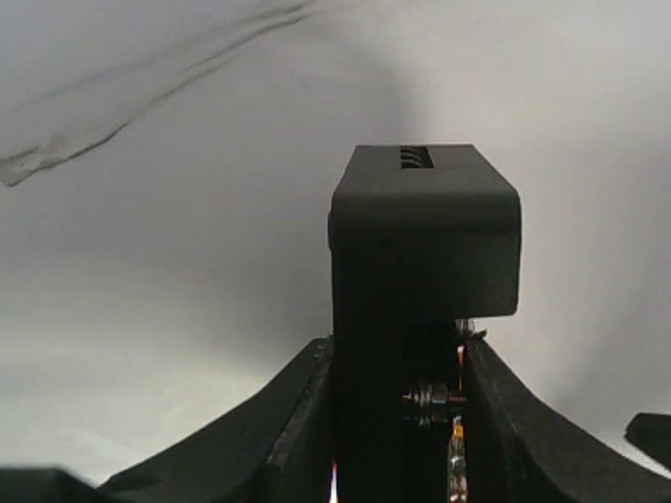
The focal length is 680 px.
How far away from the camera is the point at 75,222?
180 millimetres

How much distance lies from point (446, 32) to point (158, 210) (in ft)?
0.356

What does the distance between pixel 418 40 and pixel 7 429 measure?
0.161 meters

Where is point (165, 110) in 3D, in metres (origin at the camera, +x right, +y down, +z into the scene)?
(-0.045, -0.038, 0.187)

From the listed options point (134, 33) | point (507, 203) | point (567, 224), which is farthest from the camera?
point (567, 224)

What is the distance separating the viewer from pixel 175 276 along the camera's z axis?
0.191 metres

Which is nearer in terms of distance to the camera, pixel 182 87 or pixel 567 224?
pixel 182 87

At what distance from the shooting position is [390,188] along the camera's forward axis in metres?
0.128

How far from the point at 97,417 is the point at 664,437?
0.618ft

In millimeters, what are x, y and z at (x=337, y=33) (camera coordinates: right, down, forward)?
(1, -65, 205)

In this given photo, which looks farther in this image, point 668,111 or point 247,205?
point 668,111

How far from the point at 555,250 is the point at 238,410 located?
0.580 ft

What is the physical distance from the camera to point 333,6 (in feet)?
0.669

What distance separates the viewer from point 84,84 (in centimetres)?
17.8

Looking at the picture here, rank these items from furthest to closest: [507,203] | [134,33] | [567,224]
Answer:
1. [567,224]
2. [134,33]
3. [507,203]

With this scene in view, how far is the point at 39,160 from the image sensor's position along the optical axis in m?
0.175

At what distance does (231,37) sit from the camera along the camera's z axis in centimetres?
19.2

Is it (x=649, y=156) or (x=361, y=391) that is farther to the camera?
(x=649, y=156)

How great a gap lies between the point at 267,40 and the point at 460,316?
0.111 m

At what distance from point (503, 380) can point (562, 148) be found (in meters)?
0.157

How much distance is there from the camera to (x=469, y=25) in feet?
0.737

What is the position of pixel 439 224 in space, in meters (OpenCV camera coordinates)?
(0.018, -0.005, 0.119)

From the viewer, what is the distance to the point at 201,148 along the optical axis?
191 mm
